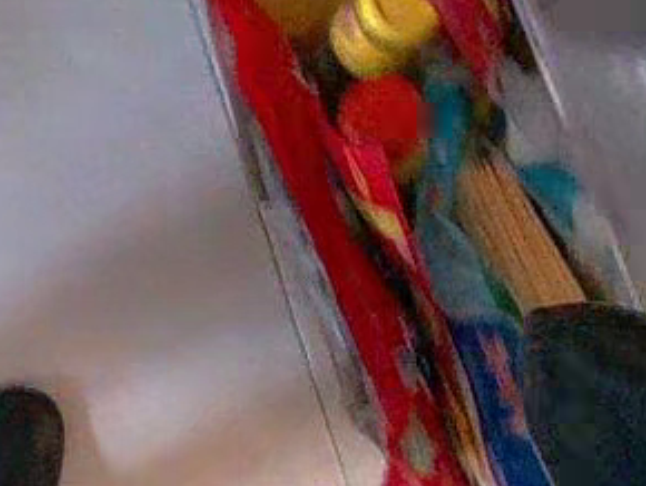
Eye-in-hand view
The spot at (81, 105) lies at roughly 64 cm from the camera.
The spot at (177, 333) lies at roughly 65 cm from the camera.
The spot at (413, 134) lies at roughly 42 cm from the camera.
From where the picture was taken, the spot at (237, 299) is about 65 cm away.
In this image, the depth of the spot at (47, 150) is roughly 63 cm.
In this image, the depth of the spot at (114, 54) is roughly 64 cm.
In camera coordinates, the spot at (145, 473) has a depth of 65 cm.
